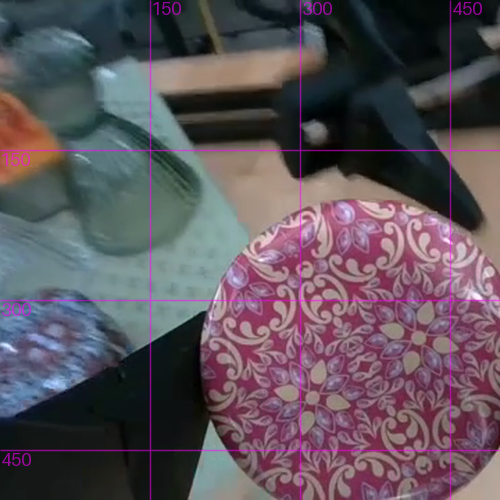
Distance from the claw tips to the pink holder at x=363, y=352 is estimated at 1.0 inches.
